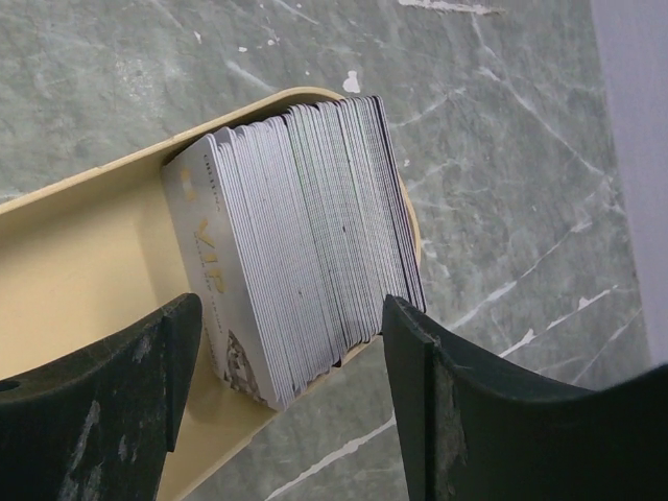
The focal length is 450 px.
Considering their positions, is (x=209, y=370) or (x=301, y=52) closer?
(x=209, y=370)

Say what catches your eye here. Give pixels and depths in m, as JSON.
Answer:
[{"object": "tray", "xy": [14, 293], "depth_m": 0.147}, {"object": "cards", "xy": [307, 241], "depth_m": 0.150}]

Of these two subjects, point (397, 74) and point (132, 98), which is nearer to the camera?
point (132, 98)

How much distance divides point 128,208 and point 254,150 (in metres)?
0.063

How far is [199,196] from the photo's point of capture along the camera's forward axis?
149 millimetres

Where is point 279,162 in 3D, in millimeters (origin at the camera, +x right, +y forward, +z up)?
(-18, 145, 28)

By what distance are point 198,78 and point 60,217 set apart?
8.2cm

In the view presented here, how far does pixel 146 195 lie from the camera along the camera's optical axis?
0.567ft

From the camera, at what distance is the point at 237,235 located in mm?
135

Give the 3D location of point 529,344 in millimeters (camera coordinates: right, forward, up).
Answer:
(134, 318, -65)

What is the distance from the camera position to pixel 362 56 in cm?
24.3

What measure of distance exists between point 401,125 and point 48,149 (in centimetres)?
17.6

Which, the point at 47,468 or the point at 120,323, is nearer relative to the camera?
the point at 47,468

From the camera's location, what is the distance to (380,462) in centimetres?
23.9

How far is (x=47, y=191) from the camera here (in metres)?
0.120

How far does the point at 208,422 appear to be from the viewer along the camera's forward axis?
169 millimetres

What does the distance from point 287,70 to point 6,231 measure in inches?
5.50

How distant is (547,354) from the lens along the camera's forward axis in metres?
0.330
